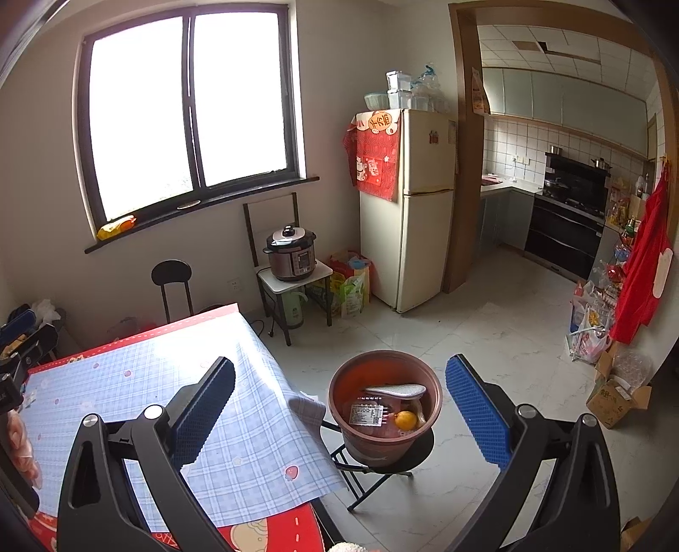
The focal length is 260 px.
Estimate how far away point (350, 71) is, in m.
1.44
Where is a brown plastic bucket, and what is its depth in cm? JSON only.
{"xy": [377, 446], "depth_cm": 46.1}
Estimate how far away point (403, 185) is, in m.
1.42
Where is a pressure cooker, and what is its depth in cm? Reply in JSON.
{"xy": [293, 255], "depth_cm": 141.2}
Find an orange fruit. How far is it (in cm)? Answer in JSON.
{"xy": [405, 419], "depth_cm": 53.5}
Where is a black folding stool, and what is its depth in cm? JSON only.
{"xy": [395, 465], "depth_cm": 61.3}
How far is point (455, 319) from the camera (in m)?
1.79
